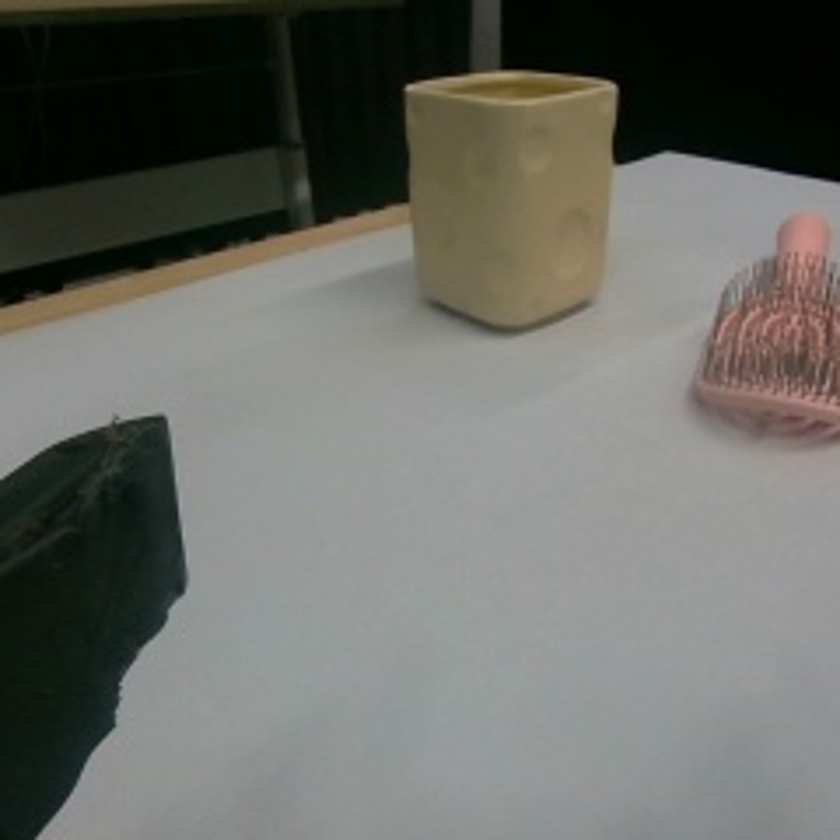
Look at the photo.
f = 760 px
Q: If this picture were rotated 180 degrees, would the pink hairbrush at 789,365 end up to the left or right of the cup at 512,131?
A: Left.
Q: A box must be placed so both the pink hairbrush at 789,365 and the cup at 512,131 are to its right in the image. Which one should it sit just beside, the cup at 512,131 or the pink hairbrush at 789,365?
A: The cup.
